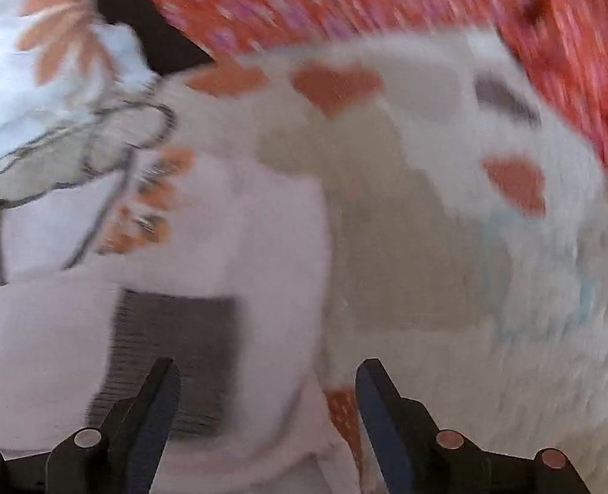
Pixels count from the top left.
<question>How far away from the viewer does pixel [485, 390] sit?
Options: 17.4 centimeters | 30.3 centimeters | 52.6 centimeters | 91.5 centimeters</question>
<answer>17.4 centimeters</answer>
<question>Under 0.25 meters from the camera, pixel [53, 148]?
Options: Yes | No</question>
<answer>No</answer>
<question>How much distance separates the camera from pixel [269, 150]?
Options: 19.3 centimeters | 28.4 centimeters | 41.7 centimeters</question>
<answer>28.4 centimeters</answer>
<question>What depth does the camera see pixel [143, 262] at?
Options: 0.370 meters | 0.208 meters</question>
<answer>0.208 meters</answer>
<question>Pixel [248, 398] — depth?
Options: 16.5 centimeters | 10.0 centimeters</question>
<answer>16.5 centimeters</answer>
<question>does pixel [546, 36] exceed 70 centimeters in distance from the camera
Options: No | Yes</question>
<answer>No</answer>
